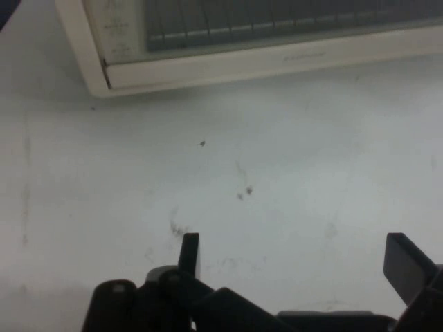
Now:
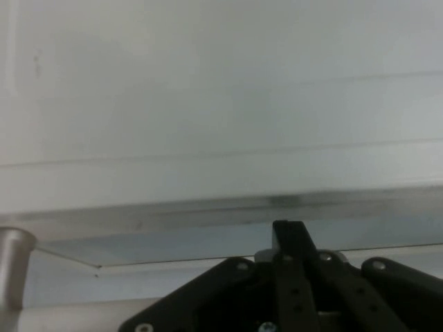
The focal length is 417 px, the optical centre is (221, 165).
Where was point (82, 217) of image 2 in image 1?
out of view
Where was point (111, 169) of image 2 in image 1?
out of view
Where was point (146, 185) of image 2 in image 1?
out of view
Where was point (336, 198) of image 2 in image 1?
out of view
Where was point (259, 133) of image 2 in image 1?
out of view
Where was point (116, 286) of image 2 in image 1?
[116, 114]
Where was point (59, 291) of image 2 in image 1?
[53, 124]
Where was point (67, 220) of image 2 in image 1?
out of view
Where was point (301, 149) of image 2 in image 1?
out of view
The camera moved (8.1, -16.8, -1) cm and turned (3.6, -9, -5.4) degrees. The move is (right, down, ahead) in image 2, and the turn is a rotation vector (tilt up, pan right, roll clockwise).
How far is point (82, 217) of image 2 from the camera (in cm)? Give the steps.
In image 1: out of view, so can't triangulate
Depth by eye ≈ 19.1 cm
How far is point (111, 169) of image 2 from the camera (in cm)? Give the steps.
In image 1: out of view, so can't triangulate
Depth by eye ≈ 18.6 cm
